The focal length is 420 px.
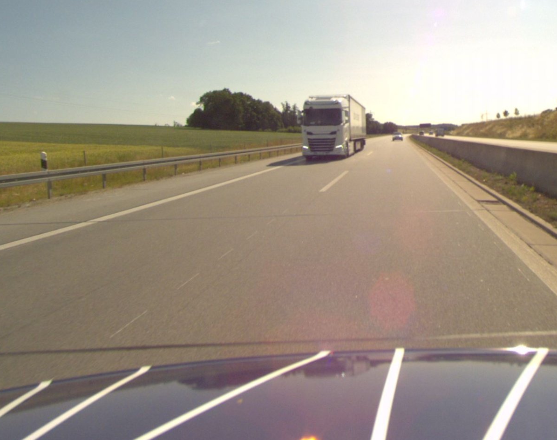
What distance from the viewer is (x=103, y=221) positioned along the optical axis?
10.2m

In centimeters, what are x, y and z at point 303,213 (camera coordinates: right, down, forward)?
(61, -14, 931)

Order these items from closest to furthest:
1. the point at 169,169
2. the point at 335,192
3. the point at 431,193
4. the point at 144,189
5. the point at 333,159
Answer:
the point at 431,193, the point at 335,192, the point at 144,189, the point at 169,169, the point at 333,159

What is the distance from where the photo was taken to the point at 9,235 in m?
9.60

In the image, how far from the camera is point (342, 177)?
1571cm

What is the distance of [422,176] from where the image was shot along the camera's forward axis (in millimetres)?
14181

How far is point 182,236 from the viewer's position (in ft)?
26.7

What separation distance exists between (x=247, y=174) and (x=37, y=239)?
10.6 meters

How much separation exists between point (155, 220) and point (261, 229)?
2.74 m

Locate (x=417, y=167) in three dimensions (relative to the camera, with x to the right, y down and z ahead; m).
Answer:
(6.06, -2.13, 17.66)

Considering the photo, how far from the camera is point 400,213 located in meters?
8.33

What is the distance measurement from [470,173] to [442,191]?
3894 mm

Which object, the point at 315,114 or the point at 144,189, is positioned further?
the point at 315,114

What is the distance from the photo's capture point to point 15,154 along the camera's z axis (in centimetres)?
4290

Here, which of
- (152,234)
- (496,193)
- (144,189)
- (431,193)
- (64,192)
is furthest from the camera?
(64,192)

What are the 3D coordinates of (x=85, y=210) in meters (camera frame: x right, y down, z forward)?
(-4.33, -0.36, 12.00)

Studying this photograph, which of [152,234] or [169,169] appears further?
[169,169]

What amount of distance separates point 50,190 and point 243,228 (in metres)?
8.45

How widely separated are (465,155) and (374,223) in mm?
12582

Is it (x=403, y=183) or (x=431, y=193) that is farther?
(x=403, y=183)

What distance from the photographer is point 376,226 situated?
292 inches

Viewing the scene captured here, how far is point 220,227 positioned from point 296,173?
9.84 m

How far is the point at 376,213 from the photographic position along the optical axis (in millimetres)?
8666
